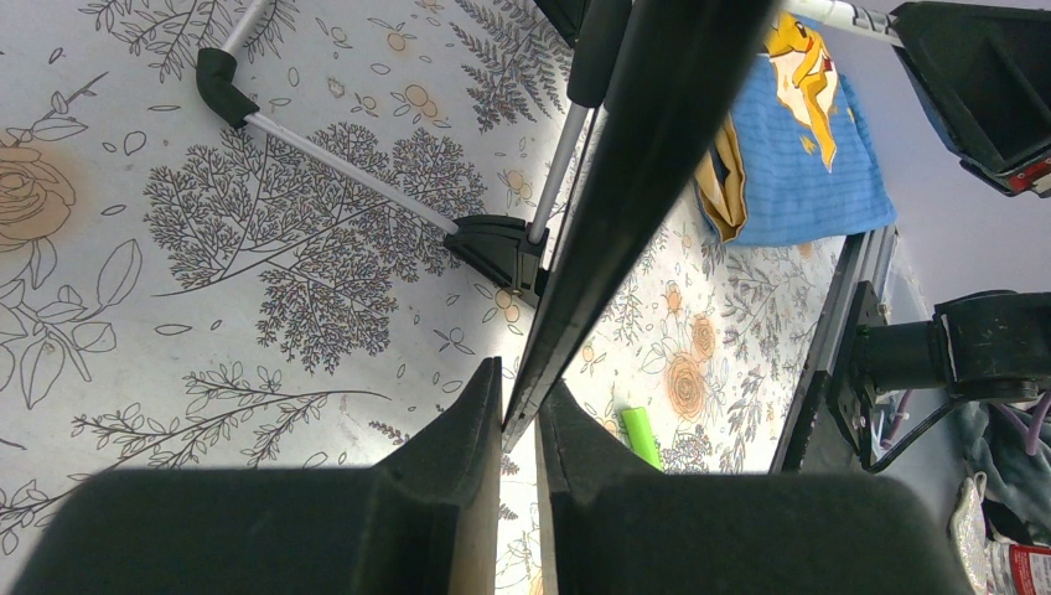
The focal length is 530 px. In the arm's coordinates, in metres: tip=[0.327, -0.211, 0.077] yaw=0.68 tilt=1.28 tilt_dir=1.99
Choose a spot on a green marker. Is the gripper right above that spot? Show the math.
Green marker: at (636, 420)
Spot straight below the gripper: (401, 395)
Gap right in the picture ~ 0.132 m
Gap up in the picture ~ -0.002 m
Picture right, in the arm's axes = (cos(yaw), sin(yaw)) = (cos(0.68), sin(0.68)) = (0.778, 0.629)
Picture up, in the arm's axes = (-sin(yaw), cos(yaw)) = (-0.629, 0.778)
Move = gap right * picture right + gap up * picture up = 0.132 * (0.778, 0.629) + (-0.002) * (-0.629, 0.778) = (0.104, 0.081) m
New position = tip + move = (0.327, -0.211) + (0.104, 0.081) = (0.431, -0.130) m
Length of the move = sqrt(0.104**2 + 0.081**2) = 0.132 m
Lined up (within 0.02 m)? 0.132 >= 0.02, so no
